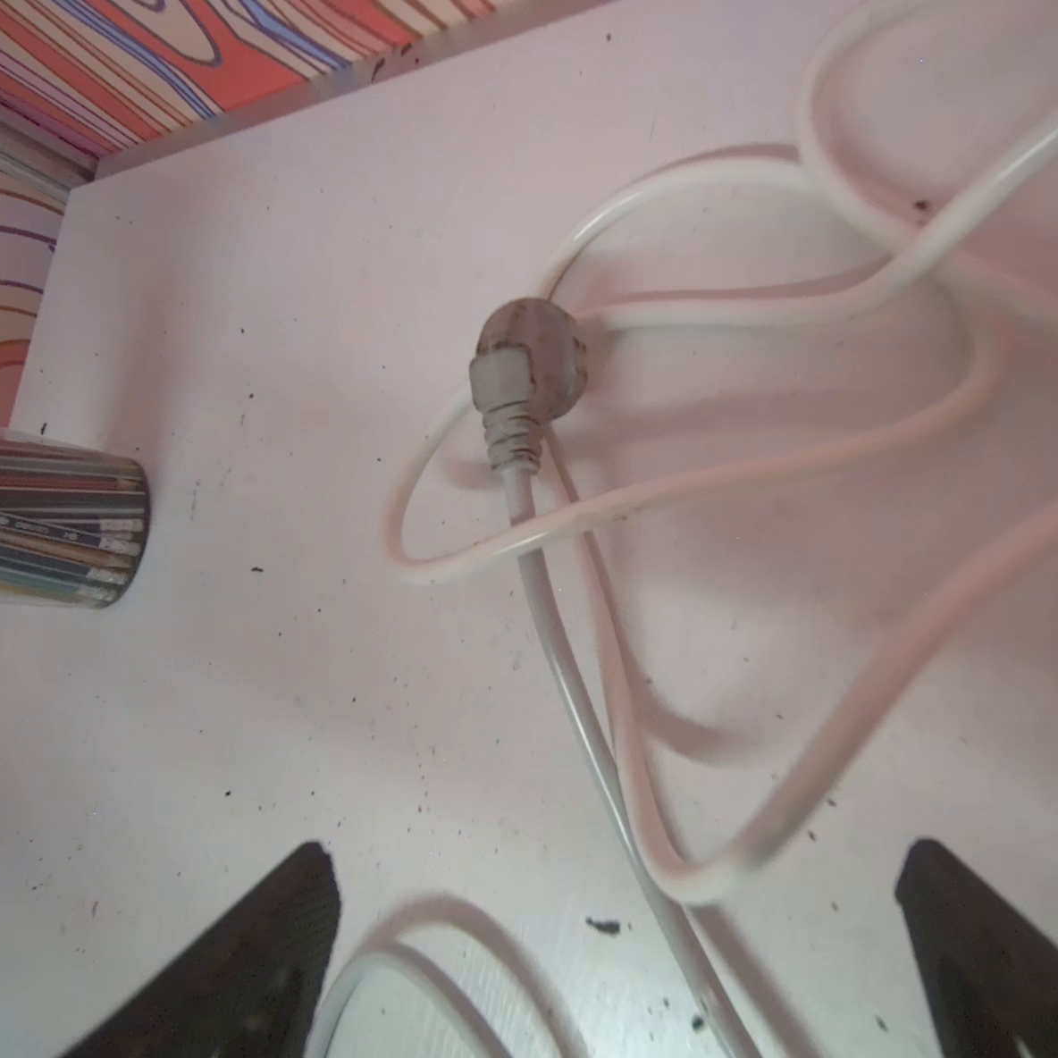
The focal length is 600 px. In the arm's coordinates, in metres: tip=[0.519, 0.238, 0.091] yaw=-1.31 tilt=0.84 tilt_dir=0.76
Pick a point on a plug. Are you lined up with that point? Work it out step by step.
Plug: pixel (528, 362)
Going straight down, the gripper lands at: (751, 808)
Offset right in the picture ≈ -0.042 m
Offset up in the picture ≈ 0.107 m
Picture right, in the arm's axes = (cos(yaw), sin(yaw)) = (cos(-1.31), sin(-1.31)) = (0.258, -0.966)
Picture up, in the arm's axes = (-sin(yaw), cos(yaw)) = (0.966, 0.258)
Move = offset right × picture right + offset up × picture up = -0.042 × (0.258, -0.966) + 0.107 × (0.966, 0.258) = (0.093, 0.068) m
Target = tip + move = (0.519, 0.238) + (0.093, 0.068) = (0.612, 0.306) m
Length of the move = √(0.093² + 0.068²) = 0.115 m
Lined up (within 0.02 m)? 0.115 ≥ 0.02, so no
